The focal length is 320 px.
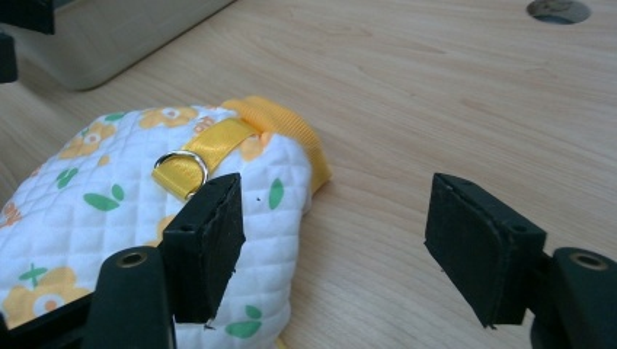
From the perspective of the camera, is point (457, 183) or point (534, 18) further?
point (534, 18)

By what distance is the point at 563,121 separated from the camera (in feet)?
0.685

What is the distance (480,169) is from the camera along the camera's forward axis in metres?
0.195

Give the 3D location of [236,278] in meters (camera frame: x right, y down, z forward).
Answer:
(-0.028, 0.041, 0.125)

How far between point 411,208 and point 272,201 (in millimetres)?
90

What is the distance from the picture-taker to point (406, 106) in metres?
0.237

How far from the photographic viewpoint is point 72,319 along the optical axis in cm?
6.1

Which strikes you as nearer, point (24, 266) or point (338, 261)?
point (24, 266)

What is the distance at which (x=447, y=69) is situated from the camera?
0.845 feet

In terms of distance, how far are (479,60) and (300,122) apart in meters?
0.180

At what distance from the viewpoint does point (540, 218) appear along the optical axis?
6.73 inches

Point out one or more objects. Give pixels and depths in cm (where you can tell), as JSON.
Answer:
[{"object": "garment", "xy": [109, 211], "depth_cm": 13.0}, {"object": "ring", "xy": [181, 166]}]

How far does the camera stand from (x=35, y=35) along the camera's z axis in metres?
0.265

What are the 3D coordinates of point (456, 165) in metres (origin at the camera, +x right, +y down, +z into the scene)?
(0.094, -0.006, 0.200)

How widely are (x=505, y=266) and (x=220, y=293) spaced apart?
0.065 metres

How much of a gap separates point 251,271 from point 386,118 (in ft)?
0.510

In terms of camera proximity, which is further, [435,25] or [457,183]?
[435,25]

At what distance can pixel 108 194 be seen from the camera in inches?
5.23
